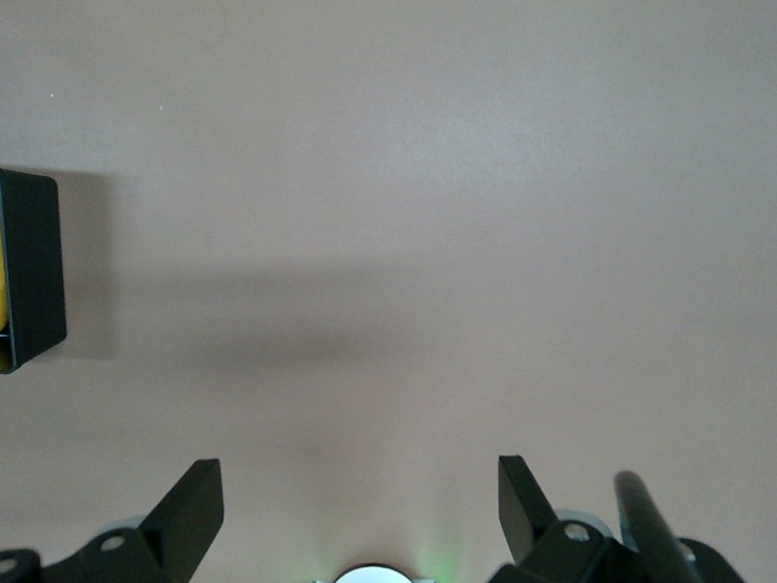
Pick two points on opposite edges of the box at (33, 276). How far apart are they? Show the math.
True size ≈ 22.1 cm
Opposite edges: (33, 174), (33, 357)
Size in the image = 357 - 174 = 183 px
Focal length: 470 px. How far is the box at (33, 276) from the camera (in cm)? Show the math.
Depth = focal length * true size / size in the image = 470 * 22.1 / 183 = 56.8 cm
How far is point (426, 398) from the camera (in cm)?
65.9
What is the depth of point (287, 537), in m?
0.711
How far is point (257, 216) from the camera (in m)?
0.614
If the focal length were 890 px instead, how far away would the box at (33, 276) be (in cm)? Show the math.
Depth = focal length * true size / size in the image = 890 * 22.1 / 183 = 107.5 cm
